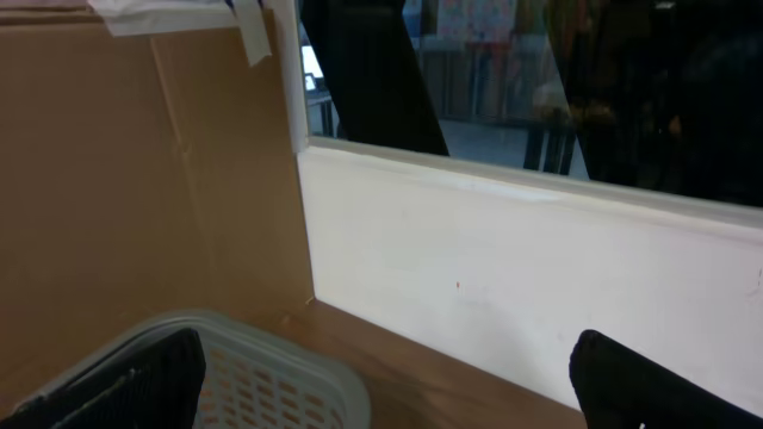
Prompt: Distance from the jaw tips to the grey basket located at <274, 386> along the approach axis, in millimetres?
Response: 221

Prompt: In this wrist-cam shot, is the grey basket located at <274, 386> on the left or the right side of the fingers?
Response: left

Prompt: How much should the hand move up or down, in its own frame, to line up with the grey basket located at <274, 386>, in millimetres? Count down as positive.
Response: 278

